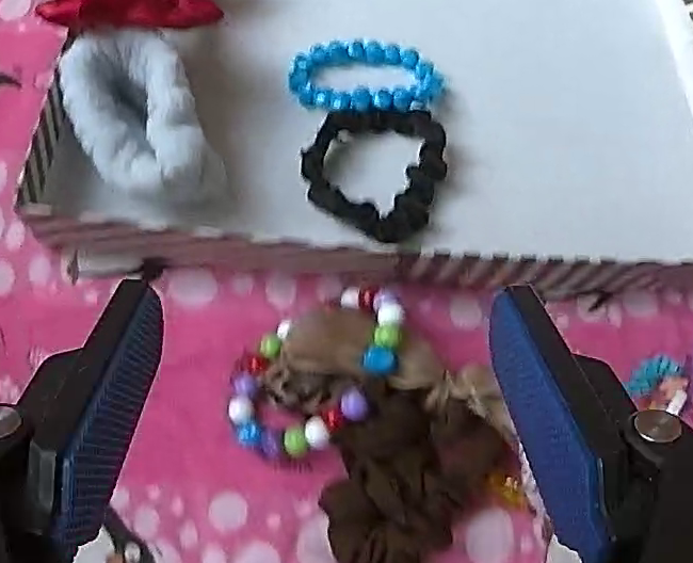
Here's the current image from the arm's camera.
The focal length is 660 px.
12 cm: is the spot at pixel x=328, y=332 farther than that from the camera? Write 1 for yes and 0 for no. 1
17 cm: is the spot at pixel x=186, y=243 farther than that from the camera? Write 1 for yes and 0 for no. 1
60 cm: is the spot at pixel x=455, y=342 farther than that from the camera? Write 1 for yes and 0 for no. 0
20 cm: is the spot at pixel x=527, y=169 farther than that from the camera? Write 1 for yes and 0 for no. 1
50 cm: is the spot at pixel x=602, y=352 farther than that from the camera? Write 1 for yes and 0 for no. 0
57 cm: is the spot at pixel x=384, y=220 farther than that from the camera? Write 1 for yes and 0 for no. 0
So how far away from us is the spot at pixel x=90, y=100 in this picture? 23.7 cm.
